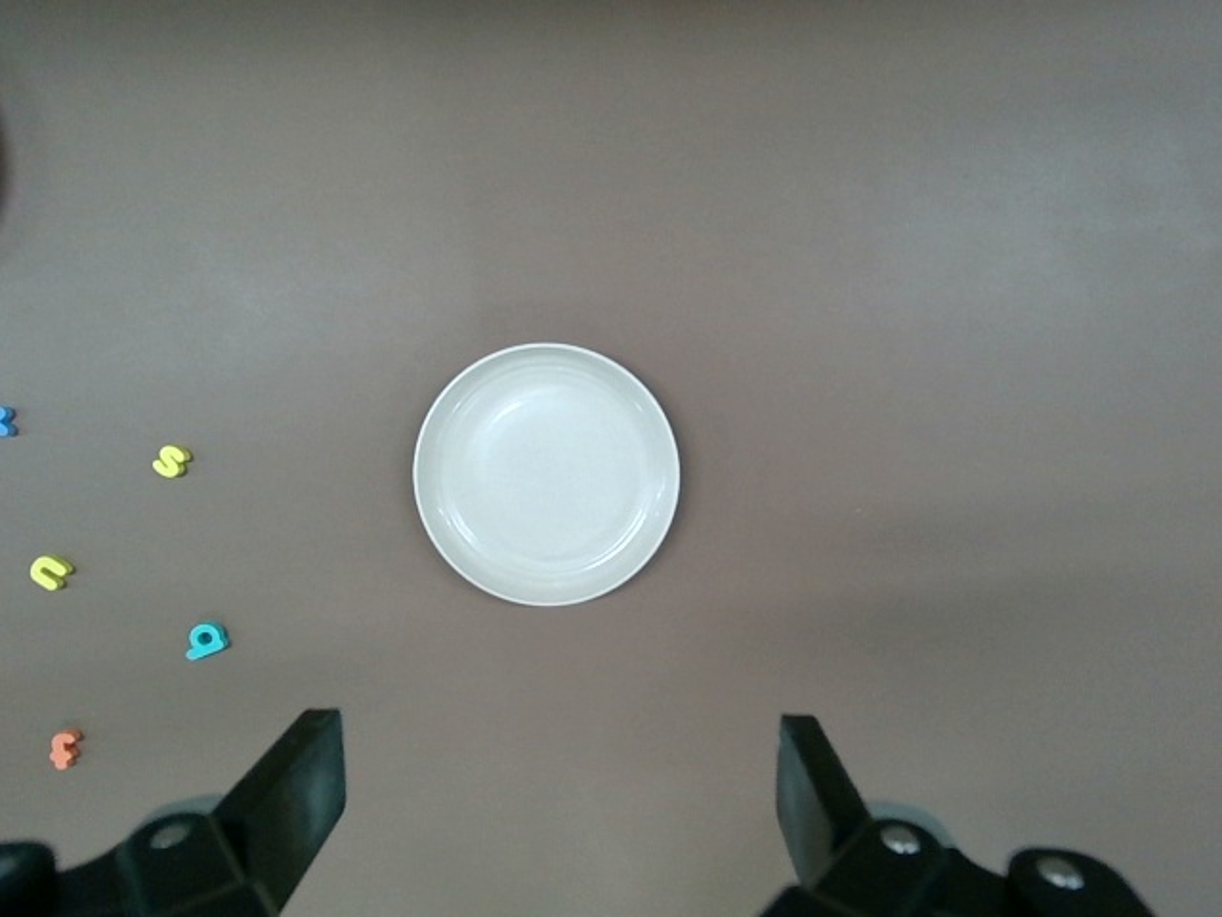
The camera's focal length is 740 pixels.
For the beige plate, the width is 0.200 metres.
